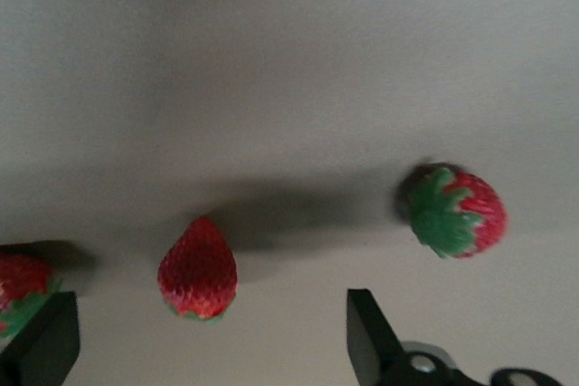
Prompt: How far is the fingertip position from the red strawberry at (197, 271) (cm)?
Response: 1.4 centimeters

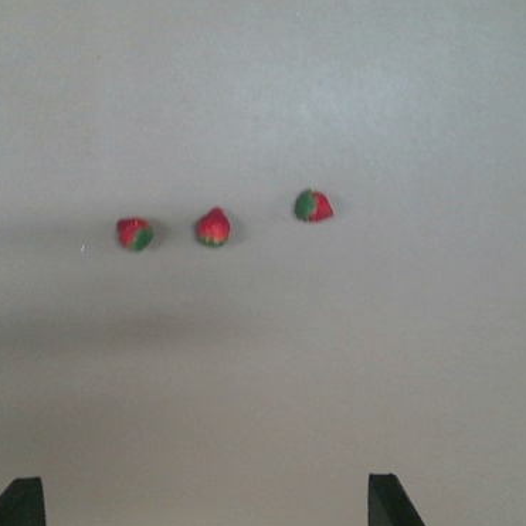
Prompt: How far is the fingertip position from the red strawberry at (213, 228)?
1) 83.1 centimeters
2) 38.8 centimeters
3) 18.1 centimeters
4) 8.4 centimeters
Response: 2

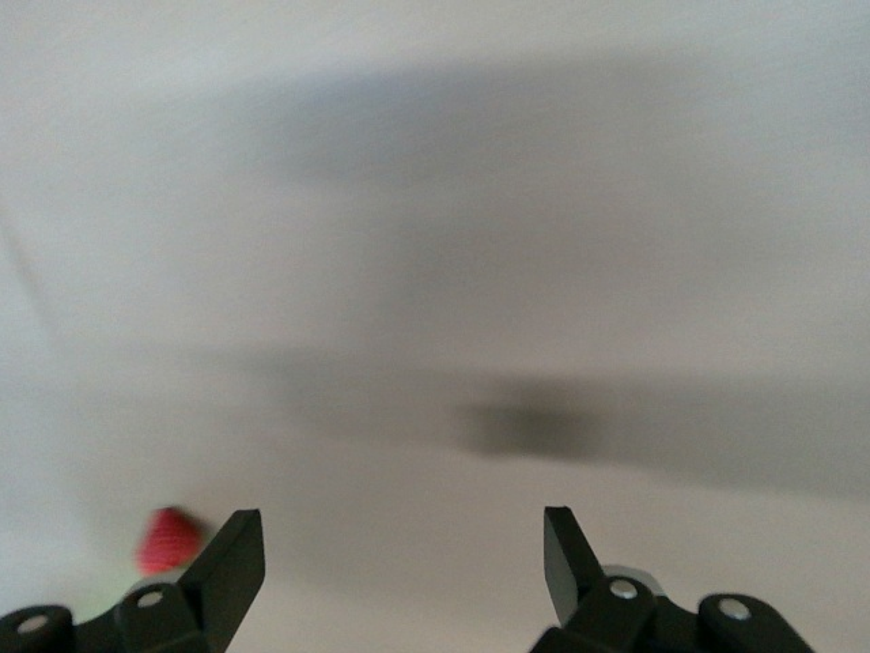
Prompt: How far is the fingertip position from the red strawberry?
1) 6.0 centimeters
2) 19.2 centimeters
3) 10.8 centimeters
4) 3.4 centimeters
Response: 2

